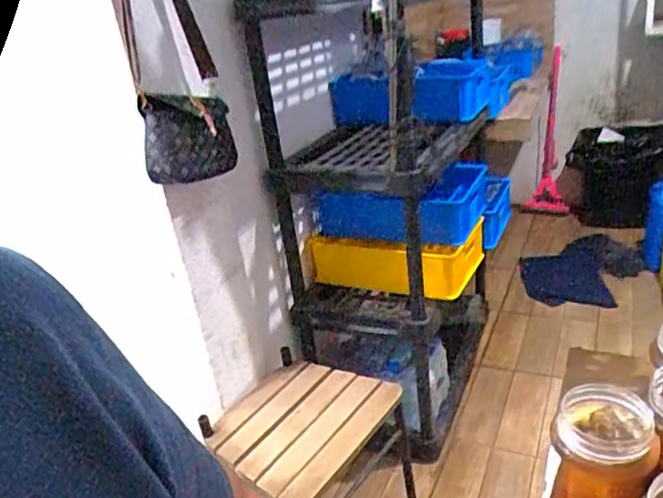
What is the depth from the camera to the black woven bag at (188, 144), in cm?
115.9
